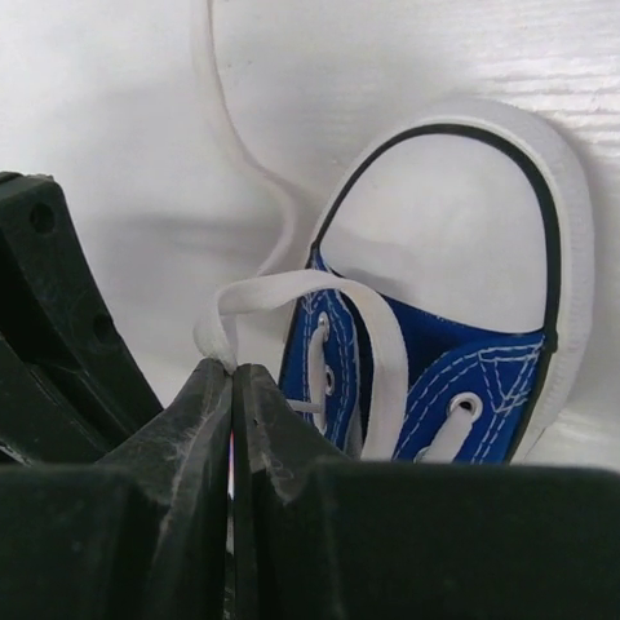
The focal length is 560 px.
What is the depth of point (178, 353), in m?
0.277
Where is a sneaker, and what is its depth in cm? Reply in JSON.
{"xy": [442, 289], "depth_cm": 14.5}
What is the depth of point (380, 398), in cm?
15.0
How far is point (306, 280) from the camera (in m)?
0.154
